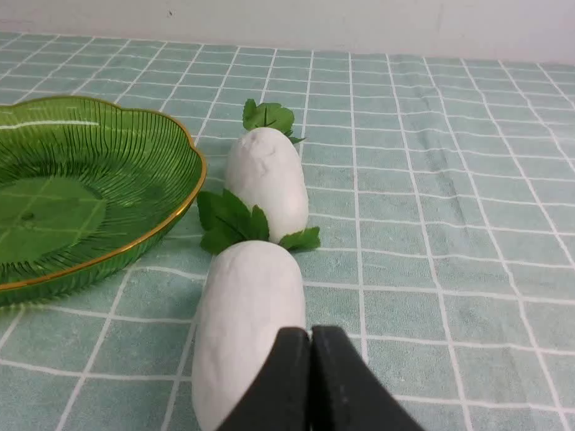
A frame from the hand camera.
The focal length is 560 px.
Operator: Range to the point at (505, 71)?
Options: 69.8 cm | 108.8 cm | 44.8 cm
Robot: 69.8 cm
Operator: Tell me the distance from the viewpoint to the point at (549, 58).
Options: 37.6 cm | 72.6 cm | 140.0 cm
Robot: 72.6 cm
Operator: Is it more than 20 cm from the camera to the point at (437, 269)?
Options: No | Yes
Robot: Yes
